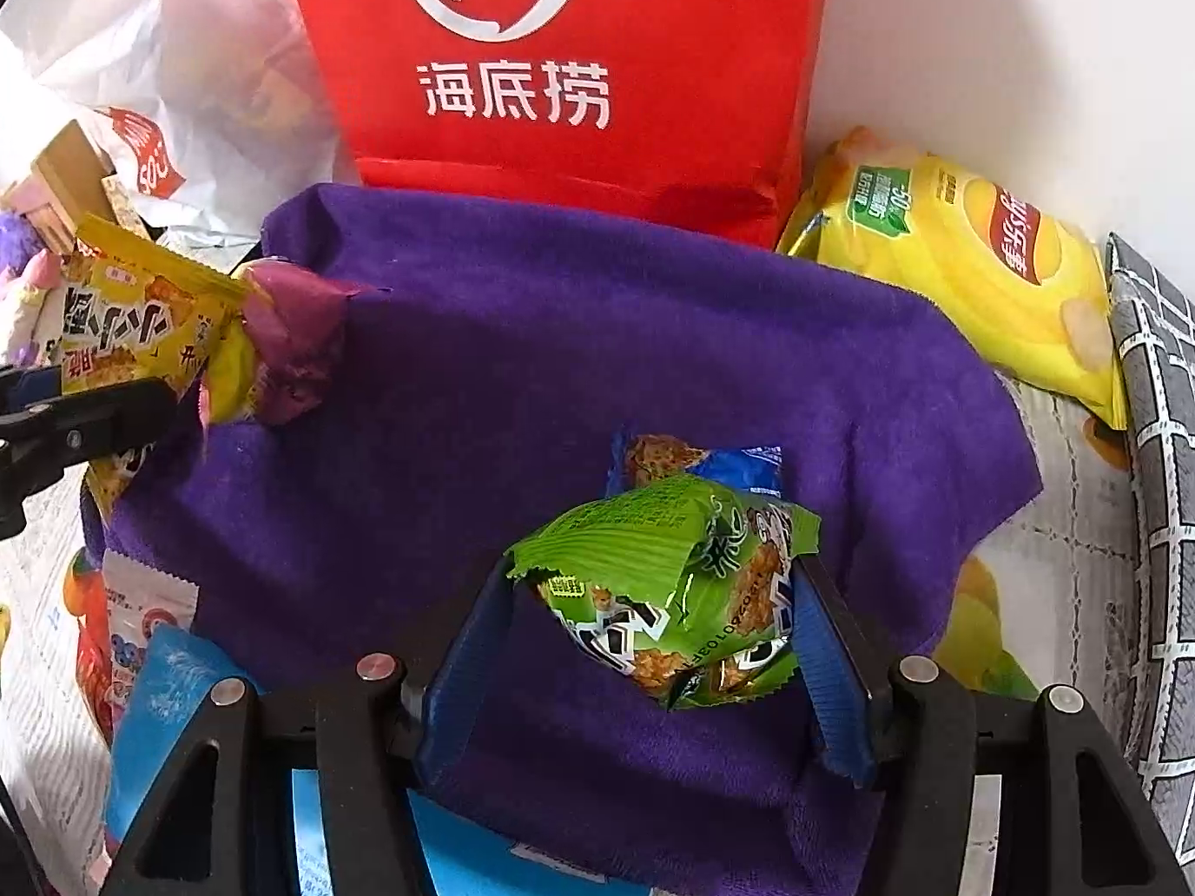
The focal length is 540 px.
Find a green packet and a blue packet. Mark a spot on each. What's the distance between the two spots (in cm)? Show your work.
Green packet: pixel (665, 581), depth ~ 9.1 cm
Blue packet: pixel (641, 459), depth ~ 16.9 cm
Difference across the image ~ 1.7 cm
Depth difference = 16.9 - 9.1 = 7.8 cm
Distance = sqrt(difference across the image**2 + depth difference**2) = sqrt(1.7**2 + 7.8**2) = 8.0 cm
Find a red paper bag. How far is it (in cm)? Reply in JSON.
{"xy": [574, 21], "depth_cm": 14.3}
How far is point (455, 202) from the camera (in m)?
0.223
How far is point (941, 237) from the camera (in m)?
0.194
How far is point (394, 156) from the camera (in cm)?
22.4
